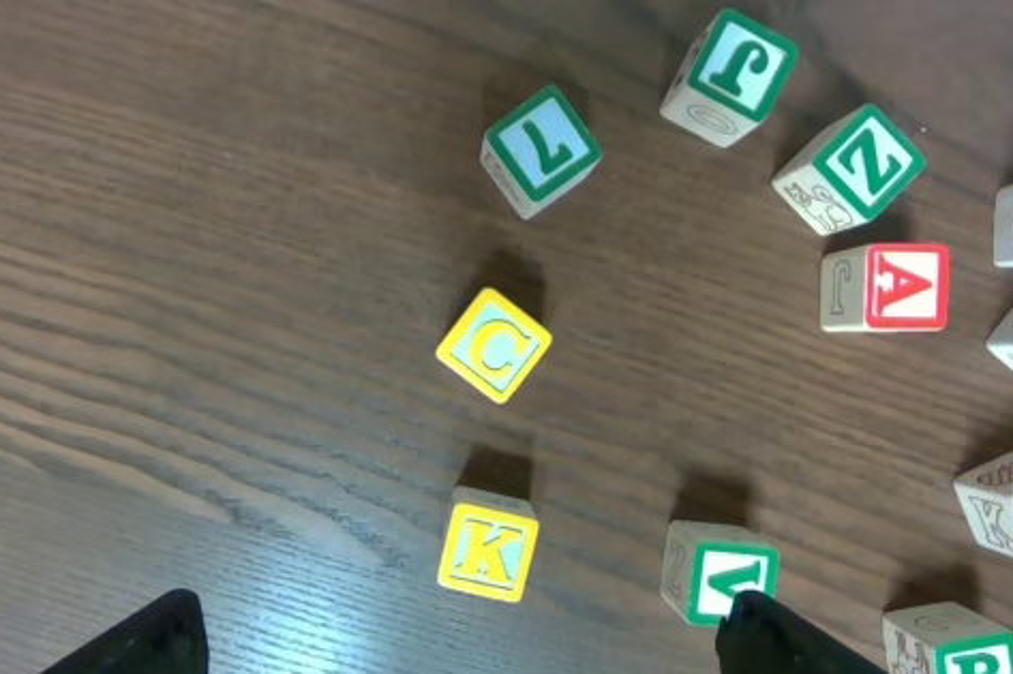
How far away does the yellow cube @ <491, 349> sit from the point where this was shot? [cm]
Approximately 23.8 cm
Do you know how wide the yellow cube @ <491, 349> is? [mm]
Approximately 30 mm
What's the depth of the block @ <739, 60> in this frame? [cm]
Approximately 23.5 cm
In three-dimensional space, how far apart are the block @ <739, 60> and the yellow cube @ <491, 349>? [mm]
Approximately 130 mm
